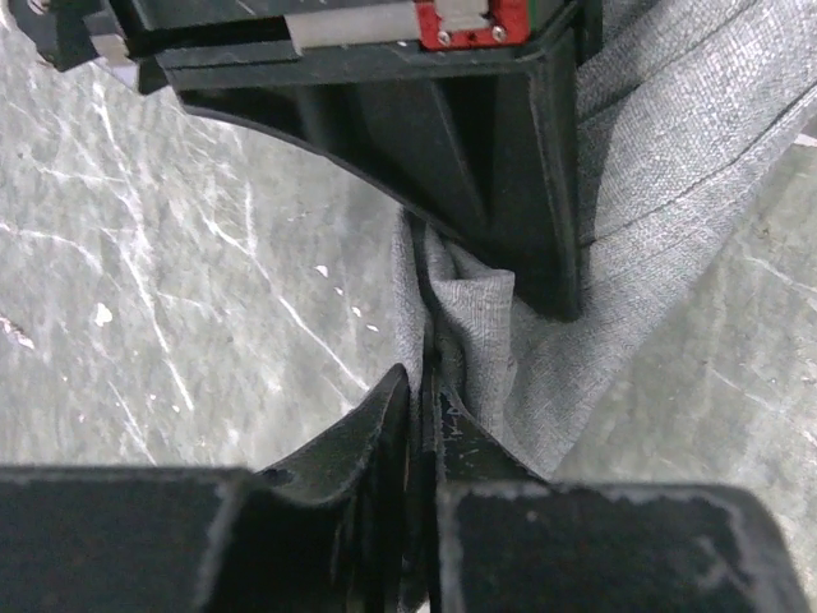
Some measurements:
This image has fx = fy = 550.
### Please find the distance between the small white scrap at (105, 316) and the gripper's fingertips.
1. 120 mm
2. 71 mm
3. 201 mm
3

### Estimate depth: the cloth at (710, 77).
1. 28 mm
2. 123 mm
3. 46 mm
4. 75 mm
2

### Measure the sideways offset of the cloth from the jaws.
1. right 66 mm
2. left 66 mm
1

